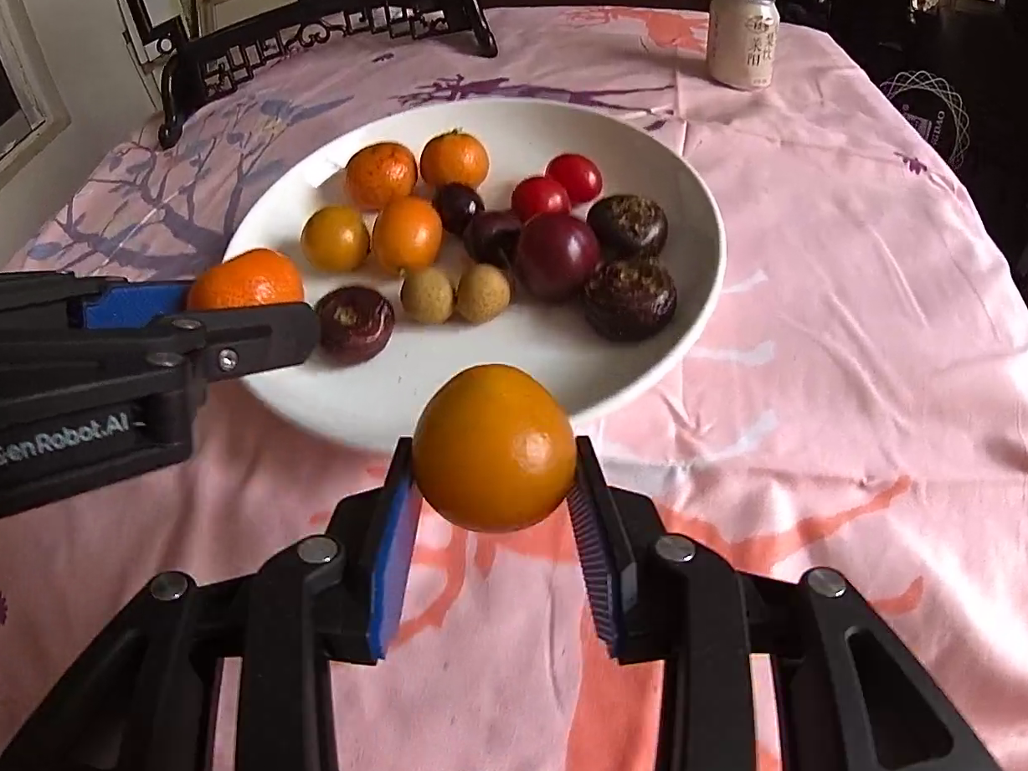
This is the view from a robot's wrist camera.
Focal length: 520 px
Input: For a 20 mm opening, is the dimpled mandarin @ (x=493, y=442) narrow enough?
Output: no
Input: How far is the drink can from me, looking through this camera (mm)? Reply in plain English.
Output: It's about 345 mm away.
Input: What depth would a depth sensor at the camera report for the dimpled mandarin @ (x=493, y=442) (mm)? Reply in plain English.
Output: Around 101 mm.
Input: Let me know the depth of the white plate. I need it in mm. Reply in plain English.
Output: That's 214 mm.
